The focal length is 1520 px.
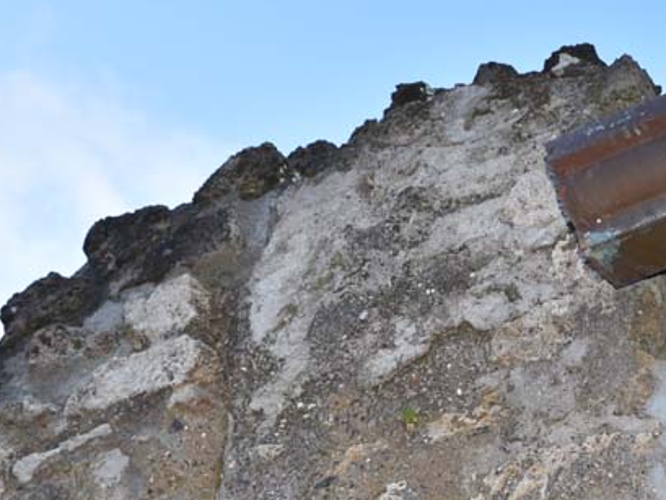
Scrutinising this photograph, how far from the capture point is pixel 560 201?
211cm

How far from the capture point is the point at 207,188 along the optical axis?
294 centimetres

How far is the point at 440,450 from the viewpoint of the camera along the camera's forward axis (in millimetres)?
2208

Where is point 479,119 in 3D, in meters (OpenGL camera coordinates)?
(0.25, 0.23, -2.67)

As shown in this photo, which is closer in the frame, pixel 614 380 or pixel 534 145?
pixel 614 380

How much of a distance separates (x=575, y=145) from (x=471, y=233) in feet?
1.32

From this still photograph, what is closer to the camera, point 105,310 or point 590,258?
point 590,258

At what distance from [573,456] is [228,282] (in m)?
0.85

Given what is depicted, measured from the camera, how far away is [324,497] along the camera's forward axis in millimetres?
2249

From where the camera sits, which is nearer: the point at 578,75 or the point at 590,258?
the point at 590,258

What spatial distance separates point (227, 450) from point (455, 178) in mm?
600

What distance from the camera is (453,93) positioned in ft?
9.06

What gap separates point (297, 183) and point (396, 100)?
0.78 feet

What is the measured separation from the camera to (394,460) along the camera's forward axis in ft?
7.32

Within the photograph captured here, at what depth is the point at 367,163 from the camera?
2.75 meters

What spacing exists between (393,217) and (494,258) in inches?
10.1

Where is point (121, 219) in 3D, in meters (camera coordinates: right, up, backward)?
(-0.42, 0.06, -3.02)

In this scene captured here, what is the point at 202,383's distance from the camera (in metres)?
2.54

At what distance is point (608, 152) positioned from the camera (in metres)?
2.08

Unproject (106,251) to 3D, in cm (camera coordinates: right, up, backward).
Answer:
(-44, 0, -296)

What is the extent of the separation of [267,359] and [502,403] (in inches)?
18.4
